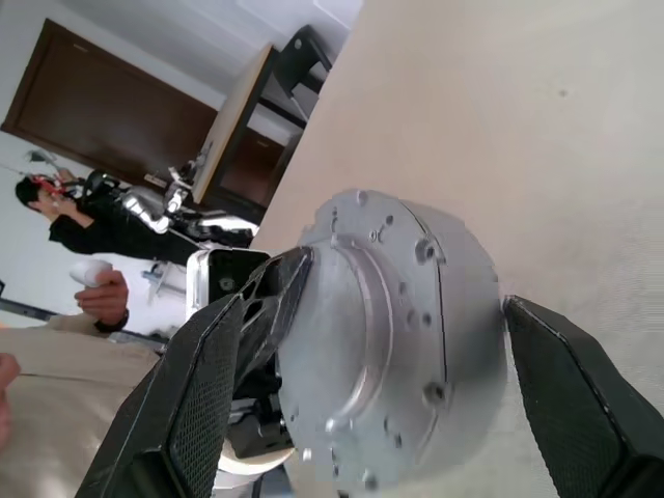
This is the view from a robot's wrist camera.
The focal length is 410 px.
[request] Tell me how far into the scene pixel <446, 251> sits, measured from the camera.
[reply] 9.6 centimeters
[request] Please report the distance between the lens and pixel <424, 309>.
[reply] 9.4 centimeters
[request] Of pixel <605, 215> and pixel <483, 295>, which is a longer way from the camera?
[reply] pixel <605, 215>
[request] please estimate depth for pixel <557, 375>
[reply] 7.7 centimeters
[request] How far into the scene is pixel <573, 344>, counting from the camera?
[reply] 7.6 centimeters
[request] How far is pixel <446, 251> to pixel <483, 295>?
[reply] 1.4 centimeters
